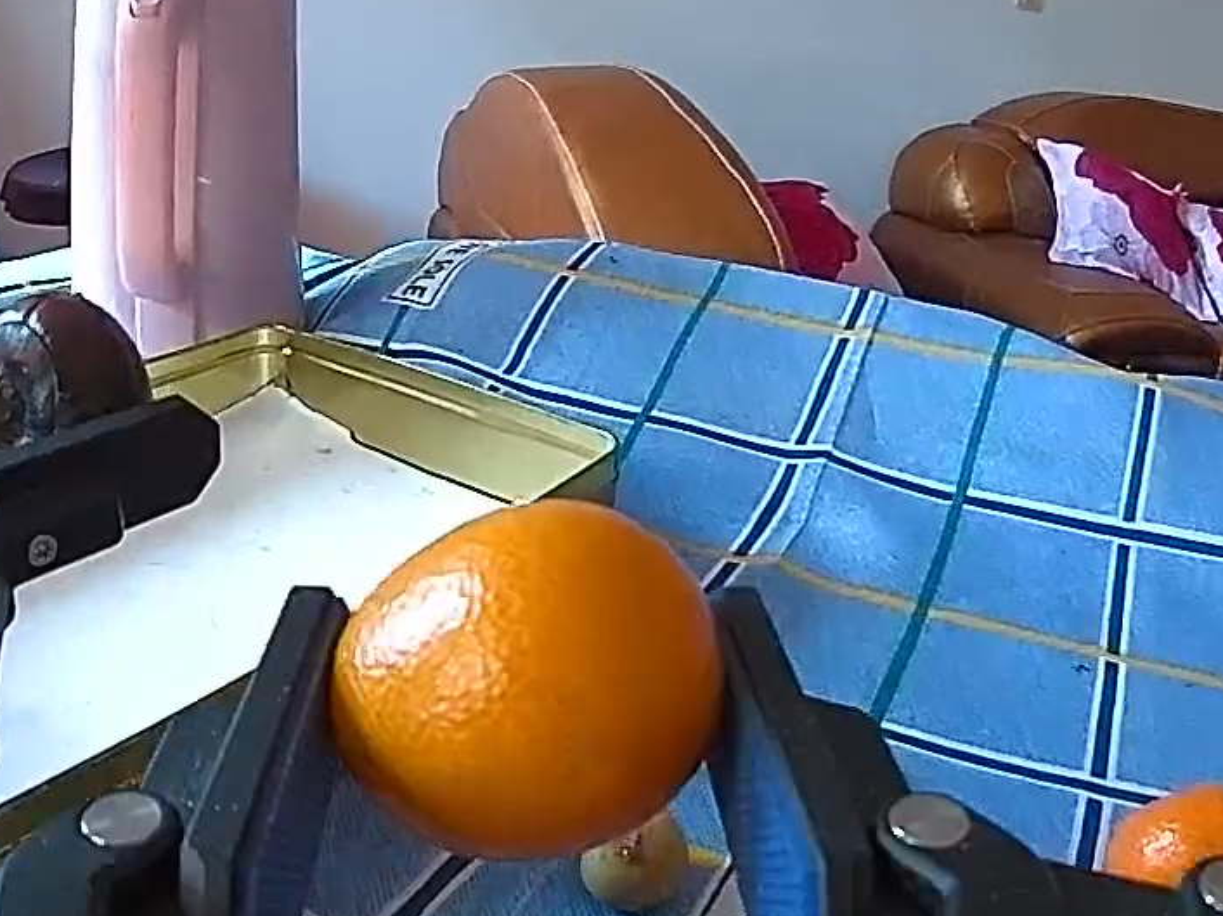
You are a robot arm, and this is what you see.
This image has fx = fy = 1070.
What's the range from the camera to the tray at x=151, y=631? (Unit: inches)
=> 13.0 inches
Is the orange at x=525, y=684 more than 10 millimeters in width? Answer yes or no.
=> yes
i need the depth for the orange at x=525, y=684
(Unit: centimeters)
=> 9.0 centimeters
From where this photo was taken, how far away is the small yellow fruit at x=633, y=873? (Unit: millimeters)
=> 232 millimeters
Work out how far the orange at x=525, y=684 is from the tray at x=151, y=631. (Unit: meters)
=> 0.278 meters
